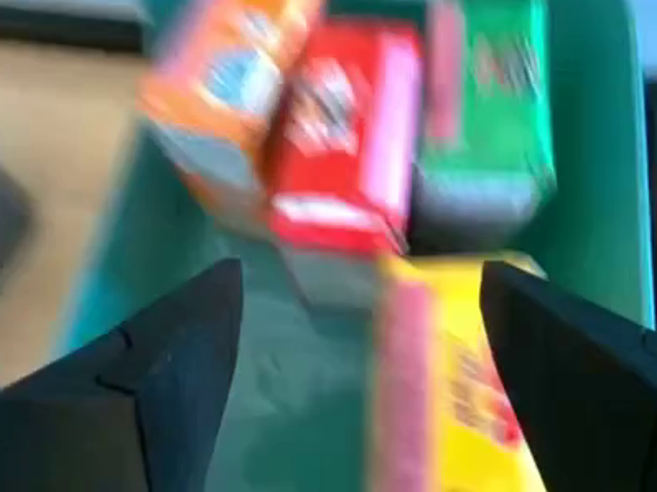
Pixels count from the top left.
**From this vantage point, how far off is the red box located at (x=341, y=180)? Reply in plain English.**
Seen from the camera, the red box located at (x=341, y=180) lies at a depth of 15.2 cm.

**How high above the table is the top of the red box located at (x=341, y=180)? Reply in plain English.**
The top of the red box located at (x=341, y=180) is 13.2 cm above the table.

